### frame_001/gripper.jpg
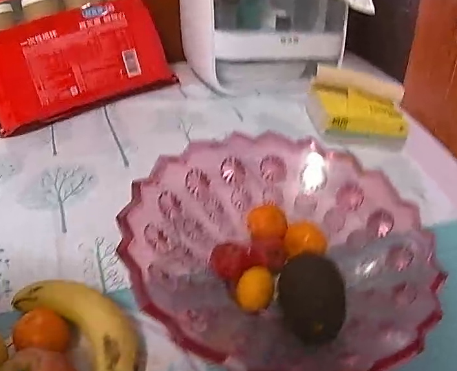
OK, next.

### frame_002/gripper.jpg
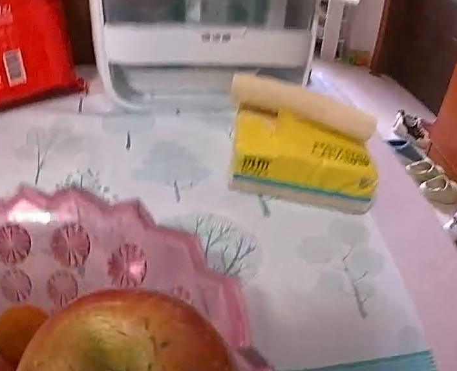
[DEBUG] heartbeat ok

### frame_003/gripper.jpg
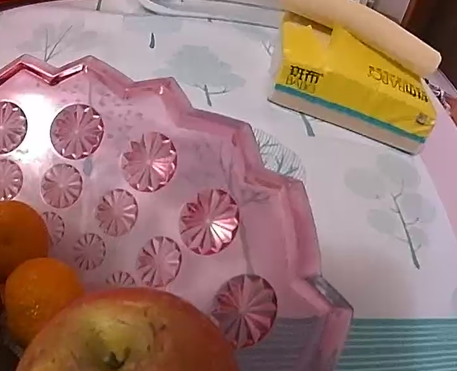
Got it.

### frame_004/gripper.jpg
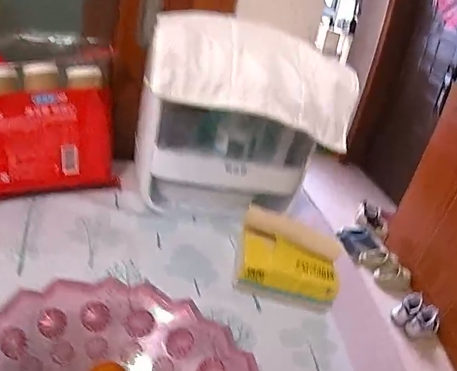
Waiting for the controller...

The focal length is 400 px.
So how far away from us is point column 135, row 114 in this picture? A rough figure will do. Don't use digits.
seven hundred five millimetres
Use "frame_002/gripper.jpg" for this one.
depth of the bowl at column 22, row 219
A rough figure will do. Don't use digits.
two hundred thirty-nine millimetres
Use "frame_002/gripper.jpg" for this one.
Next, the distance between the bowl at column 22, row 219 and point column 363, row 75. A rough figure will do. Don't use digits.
three thousand eighty-six millimetres
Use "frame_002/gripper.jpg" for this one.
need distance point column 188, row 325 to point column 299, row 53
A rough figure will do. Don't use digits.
four hundred fifteen millimetres
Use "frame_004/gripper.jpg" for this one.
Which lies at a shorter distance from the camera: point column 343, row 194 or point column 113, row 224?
point column 113, row 224
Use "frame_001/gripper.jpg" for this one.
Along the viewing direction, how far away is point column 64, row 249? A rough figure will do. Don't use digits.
three hundred sixty-three millimetres
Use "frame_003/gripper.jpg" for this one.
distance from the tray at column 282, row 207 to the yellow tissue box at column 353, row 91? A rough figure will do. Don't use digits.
one hundred seventy-eight millimetres
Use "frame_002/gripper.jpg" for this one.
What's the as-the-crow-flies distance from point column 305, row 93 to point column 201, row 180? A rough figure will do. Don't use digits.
one hundred thirty millimetres
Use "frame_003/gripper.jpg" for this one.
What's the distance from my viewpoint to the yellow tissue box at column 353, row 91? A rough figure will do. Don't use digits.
two hundred ninety-three millimetres
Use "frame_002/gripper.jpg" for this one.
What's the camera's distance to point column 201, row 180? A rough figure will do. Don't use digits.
three hundred seventy-eight millimetres
